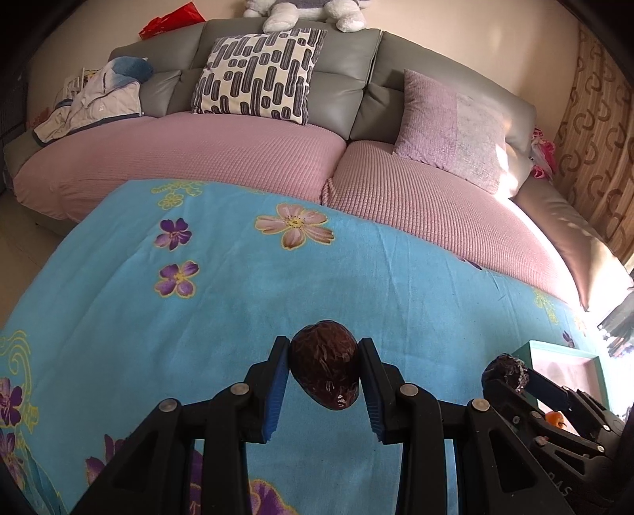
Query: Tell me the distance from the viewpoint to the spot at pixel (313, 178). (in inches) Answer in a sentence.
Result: The distance from the camera to the spot at pixel (313, 178) is 16 inches.
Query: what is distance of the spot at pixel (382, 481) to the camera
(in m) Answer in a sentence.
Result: The spot at pixel (382, 481) lies at roughly 0.12 metres from the camera.
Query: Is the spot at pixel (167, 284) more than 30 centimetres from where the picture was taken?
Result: no
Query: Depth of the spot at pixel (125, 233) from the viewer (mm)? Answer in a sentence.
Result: The estimated depth of the spot at pixel (125, 233) from the camera is 201 millimetres.
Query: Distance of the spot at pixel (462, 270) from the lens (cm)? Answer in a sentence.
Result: The spot at pixel (462, 270) is at a depth of 28 centimetres.
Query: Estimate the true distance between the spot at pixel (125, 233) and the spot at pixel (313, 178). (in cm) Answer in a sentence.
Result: The vector from the spot at pixel (125, 233) to the spot at pixel (313, 178) has a length of 32 centimetres.
